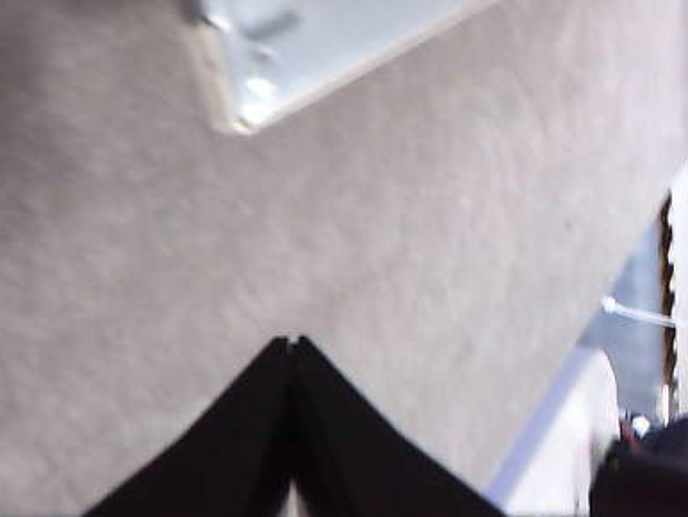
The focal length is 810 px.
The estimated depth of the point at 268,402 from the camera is 10.6 centimeters.
